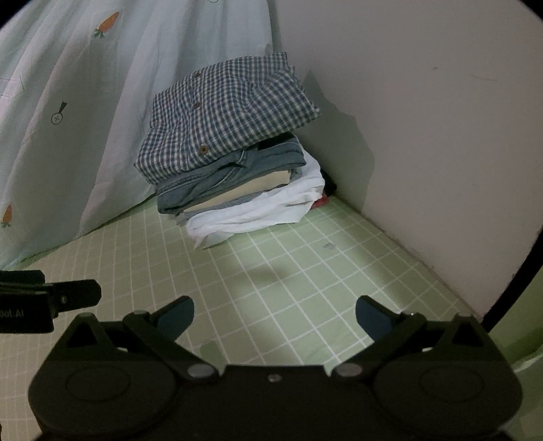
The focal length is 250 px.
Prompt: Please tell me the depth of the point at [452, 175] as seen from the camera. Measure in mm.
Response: Approximately 236 mm

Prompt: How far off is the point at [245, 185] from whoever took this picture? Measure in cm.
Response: Approximately 34.2 cm

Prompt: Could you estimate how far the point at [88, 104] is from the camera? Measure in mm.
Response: Approximately 355 mm

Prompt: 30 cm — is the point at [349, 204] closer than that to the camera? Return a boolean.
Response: False

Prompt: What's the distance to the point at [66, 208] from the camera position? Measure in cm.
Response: Approximately 43.6 cm

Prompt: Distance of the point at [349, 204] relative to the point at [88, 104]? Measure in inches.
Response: Approximately 22.6 in

